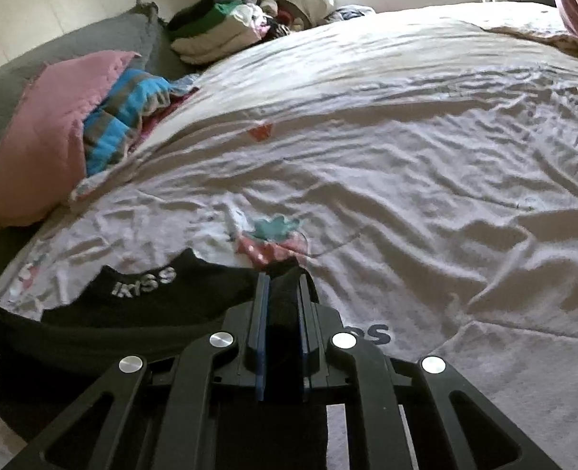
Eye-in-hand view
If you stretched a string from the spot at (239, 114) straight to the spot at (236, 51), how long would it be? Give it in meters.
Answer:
Roughly 1.187 meters in a straight line.
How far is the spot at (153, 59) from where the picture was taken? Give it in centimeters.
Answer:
I'd say 123.6 centimeters.
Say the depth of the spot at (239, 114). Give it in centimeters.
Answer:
It's roughly 52.4 centimeters from the lens.
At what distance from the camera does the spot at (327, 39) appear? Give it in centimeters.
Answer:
Depth: 90.1 centimeters.
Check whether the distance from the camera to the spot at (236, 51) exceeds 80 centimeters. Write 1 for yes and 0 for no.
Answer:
1
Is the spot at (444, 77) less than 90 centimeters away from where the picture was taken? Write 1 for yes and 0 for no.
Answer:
1
